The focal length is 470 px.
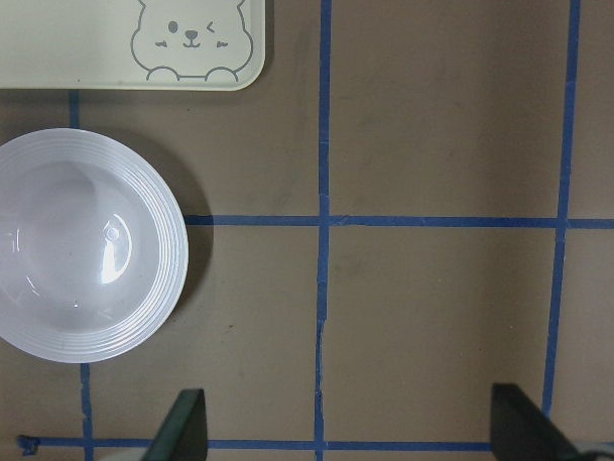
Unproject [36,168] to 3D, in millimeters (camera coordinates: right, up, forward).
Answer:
(-251, 57, 436)

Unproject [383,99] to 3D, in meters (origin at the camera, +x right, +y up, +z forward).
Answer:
(0.074, 0.127, 0.448)

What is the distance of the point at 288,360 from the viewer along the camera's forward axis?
1.583 feet

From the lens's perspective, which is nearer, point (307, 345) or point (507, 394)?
point (507, 394)

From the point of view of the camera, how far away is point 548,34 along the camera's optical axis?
43.8cm

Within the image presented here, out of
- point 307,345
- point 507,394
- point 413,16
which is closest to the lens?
point 507,394

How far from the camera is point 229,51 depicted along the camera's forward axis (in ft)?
1.448

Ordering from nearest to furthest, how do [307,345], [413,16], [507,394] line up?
[507,394]
[413,16]
[307,345]

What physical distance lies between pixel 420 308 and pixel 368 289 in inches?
2.25

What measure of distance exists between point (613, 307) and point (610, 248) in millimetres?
61

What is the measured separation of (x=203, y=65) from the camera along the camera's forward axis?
0.444 m

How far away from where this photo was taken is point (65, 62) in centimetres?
44.5

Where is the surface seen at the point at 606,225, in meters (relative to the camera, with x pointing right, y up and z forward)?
(0.300, 0.005, 0.460)

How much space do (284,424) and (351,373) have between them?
8.9cm

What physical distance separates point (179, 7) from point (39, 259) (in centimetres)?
28.1

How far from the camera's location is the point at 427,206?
461 mm

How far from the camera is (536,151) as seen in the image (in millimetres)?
452

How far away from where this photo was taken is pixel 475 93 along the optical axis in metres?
0.446

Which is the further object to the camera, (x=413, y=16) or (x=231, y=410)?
(x=231, y=410)

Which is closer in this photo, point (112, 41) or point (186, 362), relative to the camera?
point (112, 41)

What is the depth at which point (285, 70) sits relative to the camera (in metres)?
0.445

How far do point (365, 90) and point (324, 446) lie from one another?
0.368m

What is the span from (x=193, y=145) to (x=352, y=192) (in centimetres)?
16.2
